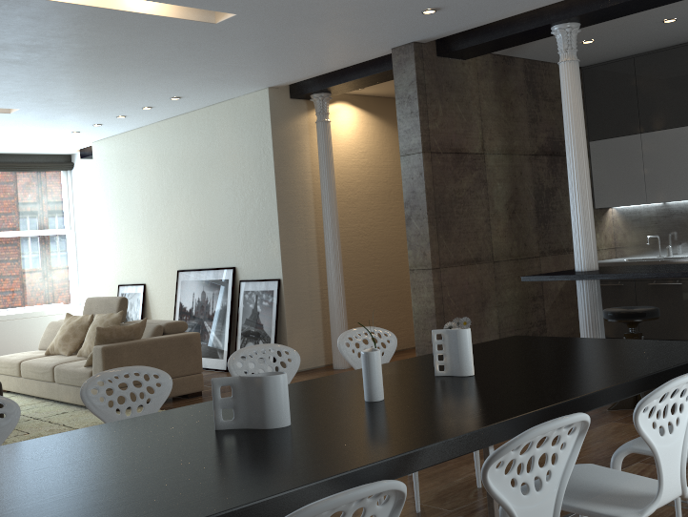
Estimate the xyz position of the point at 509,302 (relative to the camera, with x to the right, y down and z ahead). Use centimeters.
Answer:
(155, 41, 803)

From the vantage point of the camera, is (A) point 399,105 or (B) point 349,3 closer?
(B) point 349,3

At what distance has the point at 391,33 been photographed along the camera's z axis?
6.93 metres

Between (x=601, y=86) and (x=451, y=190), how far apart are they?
2.58 metres

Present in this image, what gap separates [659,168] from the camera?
8.58m

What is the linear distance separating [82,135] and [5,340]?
10.3 ft

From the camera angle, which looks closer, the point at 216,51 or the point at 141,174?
the point at 216,51

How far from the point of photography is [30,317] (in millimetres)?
12013

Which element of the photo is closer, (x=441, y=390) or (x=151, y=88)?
(x=441, y=390)

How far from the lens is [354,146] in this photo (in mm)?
9595

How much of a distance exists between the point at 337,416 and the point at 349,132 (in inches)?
277

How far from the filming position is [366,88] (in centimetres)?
930

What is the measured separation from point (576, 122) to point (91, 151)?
26.1 ft

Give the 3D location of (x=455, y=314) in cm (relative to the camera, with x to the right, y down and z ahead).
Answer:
(98, 49, 749)

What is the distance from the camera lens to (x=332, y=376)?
3.65 m

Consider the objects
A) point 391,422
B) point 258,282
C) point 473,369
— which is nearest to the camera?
point 391,422

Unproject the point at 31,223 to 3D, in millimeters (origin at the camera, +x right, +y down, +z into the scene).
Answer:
(-4659, -518, 12443)

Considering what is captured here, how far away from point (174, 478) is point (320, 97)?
7016mm

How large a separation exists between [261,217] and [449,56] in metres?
2.71

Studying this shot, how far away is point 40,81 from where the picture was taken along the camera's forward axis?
759cm

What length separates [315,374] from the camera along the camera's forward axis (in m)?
8.64

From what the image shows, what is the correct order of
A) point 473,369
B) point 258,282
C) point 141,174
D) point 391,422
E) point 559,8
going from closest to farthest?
point 391,422
point 473,369
point 559,8
point 258,282
point 141,174

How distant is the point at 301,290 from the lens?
353 inches
